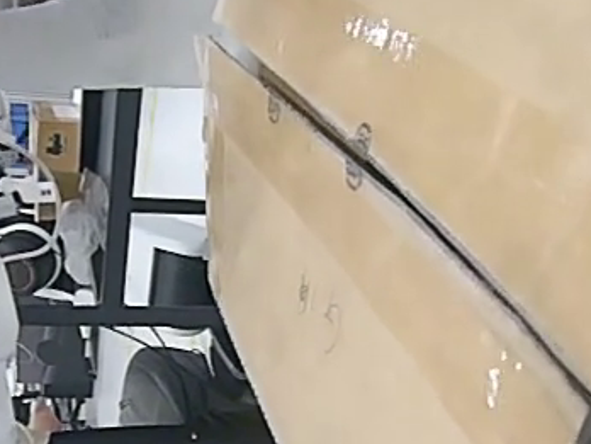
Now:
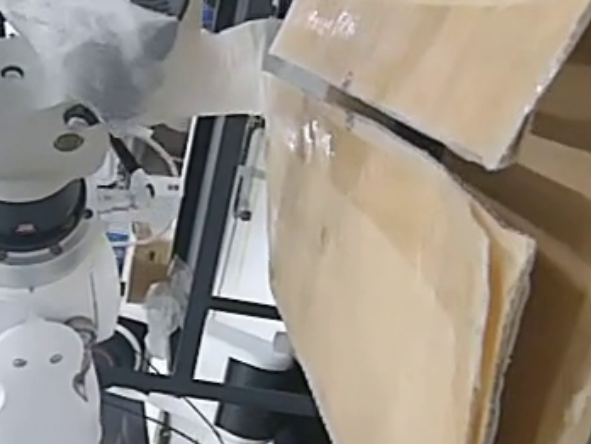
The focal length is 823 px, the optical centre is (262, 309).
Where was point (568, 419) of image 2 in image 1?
out of view
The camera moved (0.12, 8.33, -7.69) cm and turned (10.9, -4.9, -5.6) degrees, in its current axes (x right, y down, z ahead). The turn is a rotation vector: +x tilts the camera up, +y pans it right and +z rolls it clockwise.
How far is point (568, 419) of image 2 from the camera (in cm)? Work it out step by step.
In image 1: out of view, so can't triangulate
Estimated depth ≈ 17.0 cm
